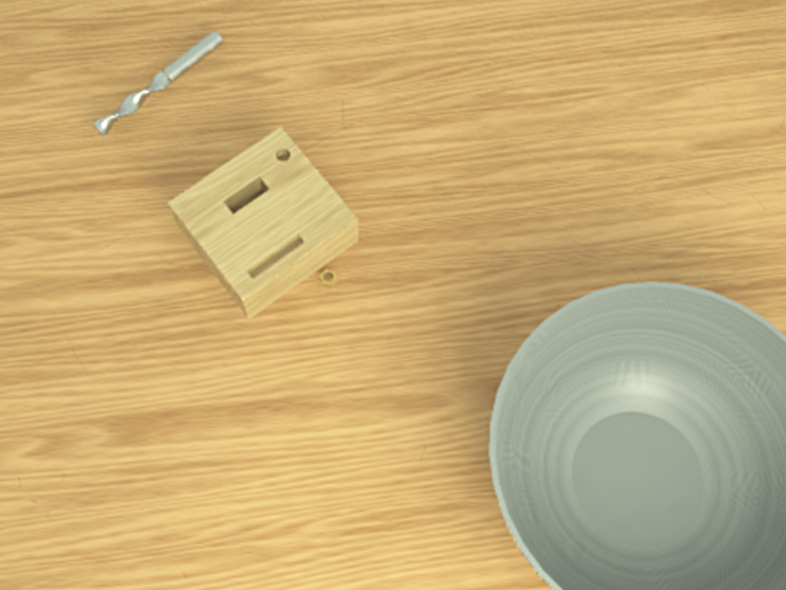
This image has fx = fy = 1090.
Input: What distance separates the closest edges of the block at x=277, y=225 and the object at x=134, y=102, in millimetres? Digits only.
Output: 80
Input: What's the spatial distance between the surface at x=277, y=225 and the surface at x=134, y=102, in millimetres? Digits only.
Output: 144
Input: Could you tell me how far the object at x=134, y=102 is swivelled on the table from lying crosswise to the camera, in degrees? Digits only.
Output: 44
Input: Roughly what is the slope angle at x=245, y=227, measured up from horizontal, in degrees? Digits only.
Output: 0
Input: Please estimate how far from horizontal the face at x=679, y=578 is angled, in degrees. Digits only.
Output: 40
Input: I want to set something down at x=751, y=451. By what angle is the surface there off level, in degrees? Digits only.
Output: 44
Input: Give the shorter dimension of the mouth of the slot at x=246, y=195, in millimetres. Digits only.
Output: 11
